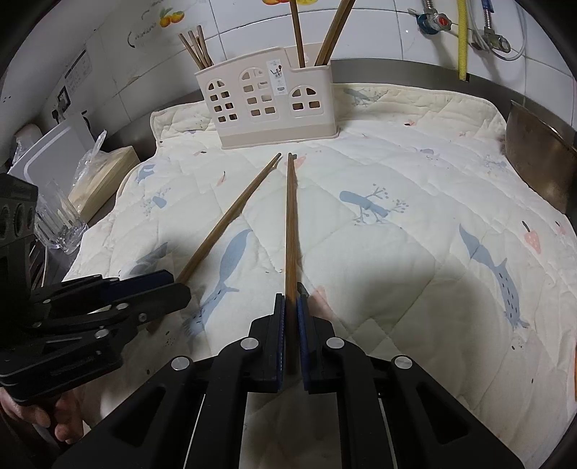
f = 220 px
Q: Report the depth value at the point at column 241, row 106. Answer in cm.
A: 26.8 cm
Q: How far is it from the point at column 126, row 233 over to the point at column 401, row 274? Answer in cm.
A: 30.0 cm
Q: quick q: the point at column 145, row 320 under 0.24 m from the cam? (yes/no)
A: yes
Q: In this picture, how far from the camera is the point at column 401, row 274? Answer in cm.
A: 12.7 cm
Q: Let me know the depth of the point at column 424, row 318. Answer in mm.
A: 104 mm
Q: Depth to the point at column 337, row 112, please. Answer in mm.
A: 324 mm
